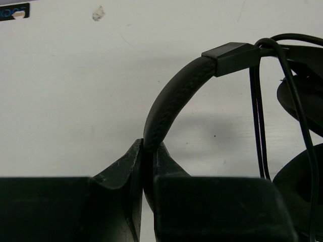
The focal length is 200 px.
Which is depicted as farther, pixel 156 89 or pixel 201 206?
pixel 156 89

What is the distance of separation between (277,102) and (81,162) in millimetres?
357

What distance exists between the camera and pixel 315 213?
14.6cm

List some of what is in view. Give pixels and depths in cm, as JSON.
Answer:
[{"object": "padded headband", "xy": [174, 98], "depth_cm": 11.2}]

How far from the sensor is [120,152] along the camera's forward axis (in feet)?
1.159

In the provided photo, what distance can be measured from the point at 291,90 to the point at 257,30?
0.279 metres

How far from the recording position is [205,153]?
0.333 meters

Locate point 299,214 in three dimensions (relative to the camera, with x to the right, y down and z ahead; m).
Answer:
(0.112, 0.072, 0.155)

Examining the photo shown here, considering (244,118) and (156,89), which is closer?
(244,118)

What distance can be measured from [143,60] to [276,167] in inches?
11.50

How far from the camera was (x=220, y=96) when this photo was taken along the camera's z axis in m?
0.341

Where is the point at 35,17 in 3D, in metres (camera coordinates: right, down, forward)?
(-0.255, -0.221, 0.410)

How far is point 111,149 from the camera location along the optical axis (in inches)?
14.02

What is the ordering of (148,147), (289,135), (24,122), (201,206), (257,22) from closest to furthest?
(201,206), (148,147), (289,135), (257,22), (24,122)

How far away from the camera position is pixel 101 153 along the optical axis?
358 millimetres

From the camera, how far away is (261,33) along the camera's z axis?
0.344 metres

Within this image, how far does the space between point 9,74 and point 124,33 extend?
9.95 inches

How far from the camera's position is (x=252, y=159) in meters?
0.322
